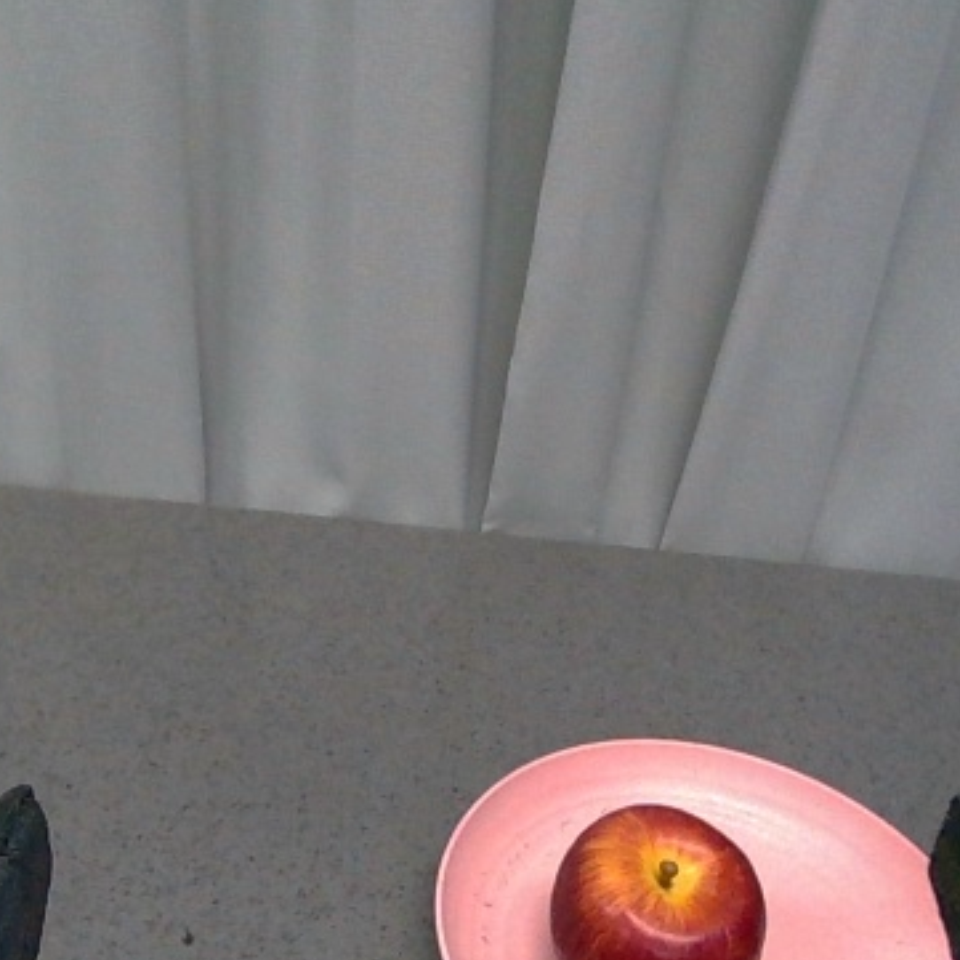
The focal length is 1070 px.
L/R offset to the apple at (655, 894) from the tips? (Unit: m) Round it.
0.09 m right.
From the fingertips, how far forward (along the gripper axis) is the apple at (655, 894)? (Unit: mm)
204 mm.
